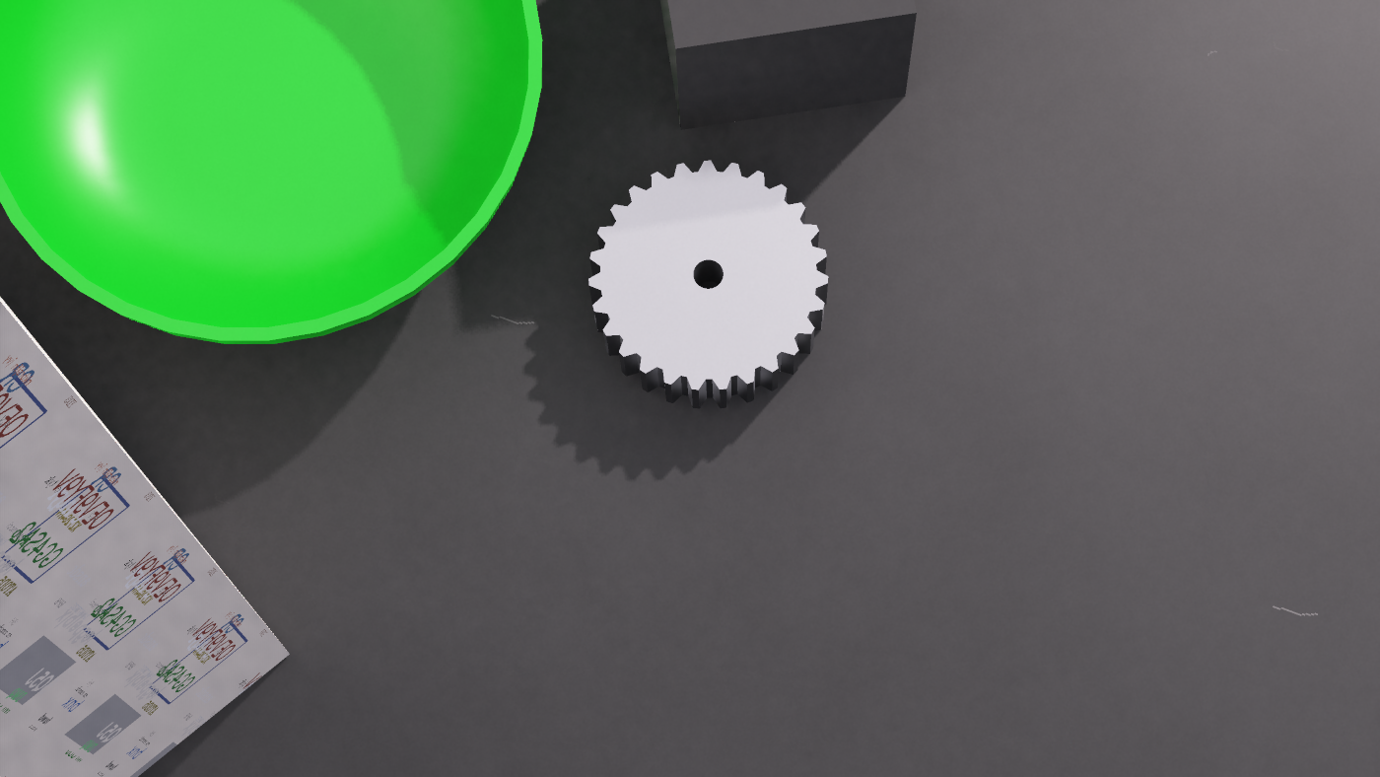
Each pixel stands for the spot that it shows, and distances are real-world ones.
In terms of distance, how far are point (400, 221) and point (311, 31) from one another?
0.053 metres

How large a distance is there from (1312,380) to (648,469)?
152mm

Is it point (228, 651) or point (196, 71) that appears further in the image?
point (196, 71)

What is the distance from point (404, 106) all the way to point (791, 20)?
3.99 inches

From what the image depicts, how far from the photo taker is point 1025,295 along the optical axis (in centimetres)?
72.2

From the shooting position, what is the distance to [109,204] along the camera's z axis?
0.722m

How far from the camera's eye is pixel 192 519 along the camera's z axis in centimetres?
71.2

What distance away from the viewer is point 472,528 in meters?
0.710

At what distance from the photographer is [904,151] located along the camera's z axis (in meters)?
0.731

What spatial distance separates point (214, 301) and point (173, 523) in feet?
0.497

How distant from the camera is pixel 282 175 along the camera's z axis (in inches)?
28.66

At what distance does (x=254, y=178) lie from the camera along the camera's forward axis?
72.8cm

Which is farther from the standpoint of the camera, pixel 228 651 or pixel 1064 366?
pixel 1064 366

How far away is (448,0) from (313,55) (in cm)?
3.4

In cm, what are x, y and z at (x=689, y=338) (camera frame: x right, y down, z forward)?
(0.0, -1.1, 70.3)

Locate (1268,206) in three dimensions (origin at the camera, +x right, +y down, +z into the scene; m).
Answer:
(0.133, -0.042, 0.726)

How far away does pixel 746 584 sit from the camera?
706 mm

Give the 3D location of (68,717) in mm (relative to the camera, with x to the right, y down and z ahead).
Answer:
(-122, 65, 620)

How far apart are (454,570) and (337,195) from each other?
0.092 m

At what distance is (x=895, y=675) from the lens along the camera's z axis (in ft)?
2.297
